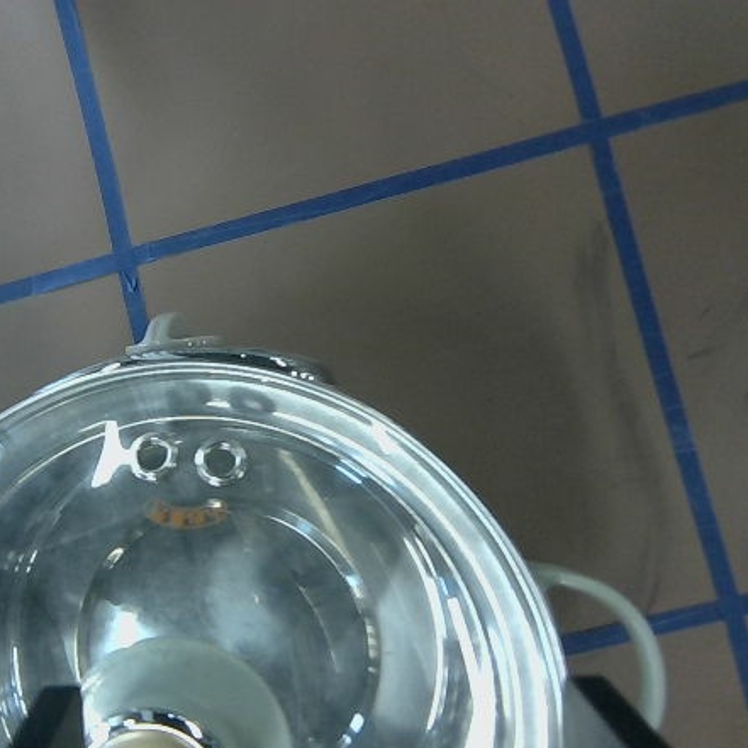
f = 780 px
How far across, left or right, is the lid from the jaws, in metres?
left 0.032
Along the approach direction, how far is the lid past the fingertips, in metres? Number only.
0.163
